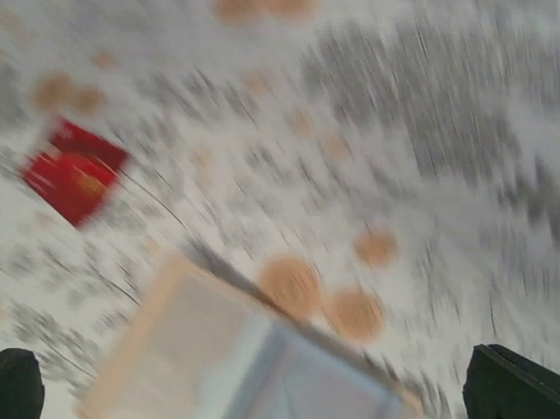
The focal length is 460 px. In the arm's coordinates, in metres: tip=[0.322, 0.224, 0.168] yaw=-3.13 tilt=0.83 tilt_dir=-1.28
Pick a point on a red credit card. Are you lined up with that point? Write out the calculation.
Red credit card: pixel (70, 174)
Spot straight below the gripper: (354, 374)
Gap right in the picture ≈ -0.197 m
Gap up in the picture ≈ 0.140 m
Picture right, in the arm's axes = (cos(yaw), sin(yaw)) = (cos(-3.13), sin(-3.13)) = (-1.000, -0.012)
Picture up, in the arm's axes = (-sin(yaw), cos(yaw)) = (0.012, -1.000)
Move = gap right × picture right + gap up × picture up = -0.197 × (-1.000, -0.012) + 0.140 × (0.012, -1.000) = (0.199, -0.138) m
Target = tip + move = (0.322, 0.224) + (0.199, -0.138) = (0.521, 0.086) m
Length of the move = √(0.199² + (-0.138)²) = 0.242 m
Lined up (within 0.02 m)? 0.242 ≥ 0.02, so no
